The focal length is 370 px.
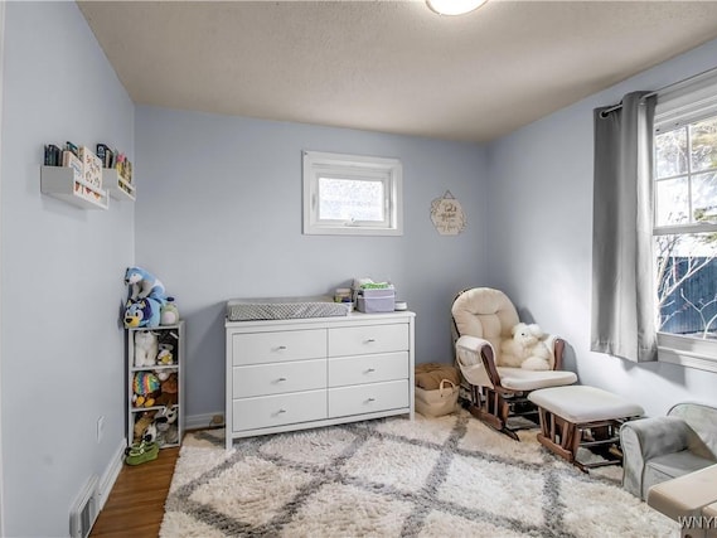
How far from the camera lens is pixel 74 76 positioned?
1.60 m

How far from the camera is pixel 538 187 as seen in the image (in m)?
3.13

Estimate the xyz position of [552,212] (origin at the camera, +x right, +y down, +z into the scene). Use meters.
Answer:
(1.55, -0.45, 3.00)

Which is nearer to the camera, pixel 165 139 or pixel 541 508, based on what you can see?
pixel 541 508

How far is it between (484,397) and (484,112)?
221 cm

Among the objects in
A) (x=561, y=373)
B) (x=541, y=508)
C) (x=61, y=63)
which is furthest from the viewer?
(x=561, y=373)

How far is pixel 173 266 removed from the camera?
2.73 meters

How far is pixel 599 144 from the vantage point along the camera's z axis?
99.8 inches

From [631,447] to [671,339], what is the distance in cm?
77

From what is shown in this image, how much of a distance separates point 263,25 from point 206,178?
1.33 metres

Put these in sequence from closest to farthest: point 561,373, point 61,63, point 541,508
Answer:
point 61,63 → point 541,508 → point 561,373

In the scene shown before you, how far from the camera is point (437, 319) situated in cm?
352

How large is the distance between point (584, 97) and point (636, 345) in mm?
1742

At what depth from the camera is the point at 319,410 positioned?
2643mm

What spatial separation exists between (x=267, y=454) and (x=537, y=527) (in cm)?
153

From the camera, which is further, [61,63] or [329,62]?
[329,62]

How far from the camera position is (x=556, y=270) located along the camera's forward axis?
2.97 m

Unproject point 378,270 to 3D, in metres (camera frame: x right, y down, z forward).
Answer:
(0.18, 0.01, 3.31)

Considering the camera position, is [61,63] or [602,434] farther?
[602,434]

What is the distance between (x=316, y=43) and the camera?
196 cm

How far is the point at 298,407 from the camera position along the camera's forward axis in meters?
2.58

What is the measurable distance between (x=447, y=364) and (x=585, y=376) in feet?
3.65

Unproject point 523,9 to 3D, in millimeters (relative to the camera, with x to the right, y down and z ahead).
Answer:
(755, -1190, 1722)
